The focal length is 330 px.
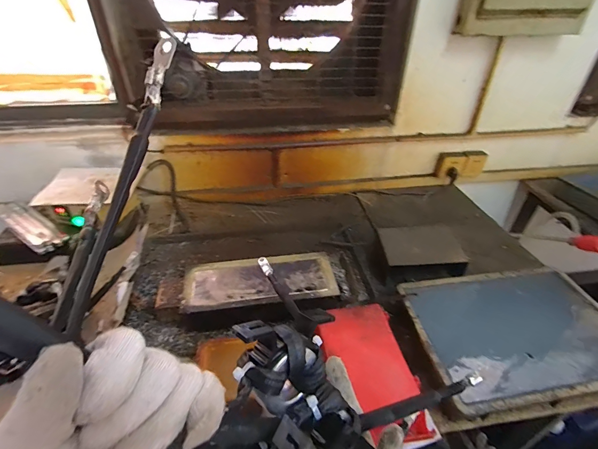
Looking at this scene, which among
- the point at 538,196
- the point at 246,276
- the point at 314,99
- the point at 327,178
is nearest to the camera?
the point at 246,276

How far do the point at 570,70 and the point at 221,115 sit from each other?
3.848 feet

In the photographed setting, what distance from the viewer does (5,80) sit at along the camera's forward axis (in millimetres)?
1024

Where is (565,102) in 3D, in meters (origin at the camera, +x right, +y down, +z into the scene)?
(0.965, -0.440, 1.197)

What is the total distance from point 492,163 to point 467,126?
0.784 ft

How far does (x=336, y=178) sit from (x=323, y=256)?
49.4 centimetres

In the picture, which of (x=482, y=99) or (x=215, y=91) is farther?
(x=482, y=99)

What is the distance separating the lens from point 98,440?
164 millimetres

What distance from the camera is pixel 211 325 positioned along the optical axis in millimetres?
751

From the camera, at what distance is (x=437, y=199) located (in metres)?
1.281

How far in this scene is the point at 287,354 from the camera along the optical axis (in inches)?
11.37

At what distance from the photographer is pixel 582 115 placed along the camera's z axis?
52.38 inches

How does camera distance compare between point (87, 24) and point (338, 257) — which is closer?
point (338, 257)

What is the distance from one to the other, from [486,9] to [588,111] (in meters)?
0.784

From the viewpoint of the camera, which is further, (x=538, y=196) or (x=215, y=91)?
(x=538, y=196)

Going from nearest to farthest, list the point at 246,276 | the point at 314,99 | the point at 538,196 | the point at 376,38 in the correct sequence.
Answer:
the point at 246,276 → the point at 376,38 → the point at 314,99 → the point at 538,196

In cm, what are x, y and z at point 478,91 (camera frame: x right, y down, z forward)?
(61.7, -45.8, 113.4)

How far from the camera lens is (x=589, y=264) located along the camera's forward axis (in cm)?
204.4

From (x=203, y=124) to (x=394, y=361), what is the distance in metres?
0.906

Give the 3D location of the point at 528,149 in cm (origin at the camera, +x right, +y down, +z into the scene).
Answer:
(92.4, -30.2, 132.7)

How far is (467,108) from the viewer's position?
116.6 cm

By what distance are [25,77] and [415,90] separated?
1.250 meters

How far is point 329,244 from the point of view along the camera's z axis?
3.275 ft
